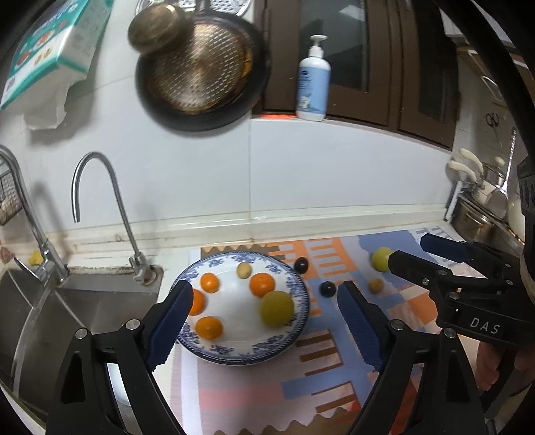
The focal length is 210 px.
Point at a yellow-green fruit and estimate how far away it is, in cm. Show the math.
Pixel: (277, 309)
Edge pixels: (259, 309), (294, 309)
Size in pixels = 294 - 259 = 35 px
Actual size ≈ 4.5 cm
Distance from the camera = focal length * actual size / size in pixels = 210 * 4.5 / 35 = 27.0 cm
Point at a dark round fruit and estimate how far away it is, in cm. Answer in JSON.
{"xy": [301, 263], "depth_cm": 35.1}
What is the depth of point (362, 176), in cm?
42.2
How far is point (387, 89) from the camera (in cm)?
37.0
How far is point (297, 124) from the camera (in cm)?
33.9
